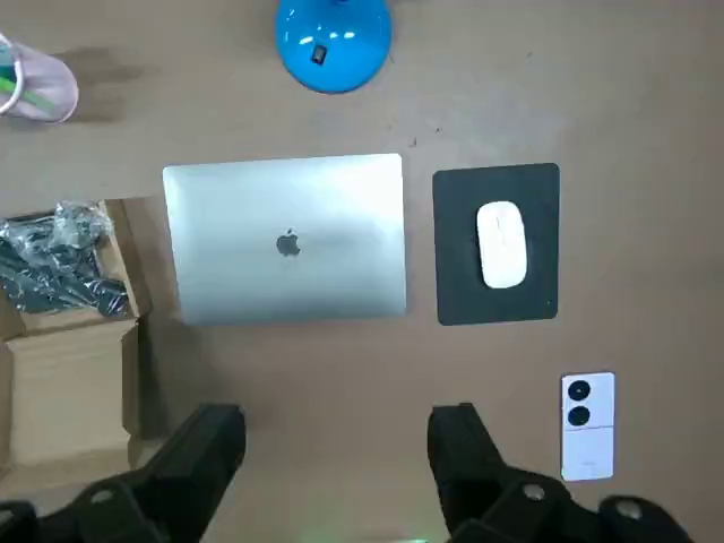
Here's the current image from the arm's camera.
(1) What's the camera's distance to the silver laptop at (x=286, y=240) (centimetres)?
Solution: 57.4 centimetres from the camera.
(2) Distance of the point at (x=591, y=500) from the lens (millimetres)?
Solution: Close to 651 millimetres.
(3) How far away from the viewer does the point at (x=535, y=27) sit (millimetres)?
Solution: Its depth is about 526 millimetres.
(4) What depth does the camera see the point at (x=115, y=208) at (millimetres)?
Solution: Maybe 550 millimetres.
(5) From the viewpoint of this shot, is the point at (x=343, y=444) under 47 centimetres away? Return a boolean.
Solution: False
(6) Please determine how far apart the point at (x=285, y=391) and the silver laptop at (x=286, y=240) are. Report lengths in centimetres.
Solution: 21.6 centimetres
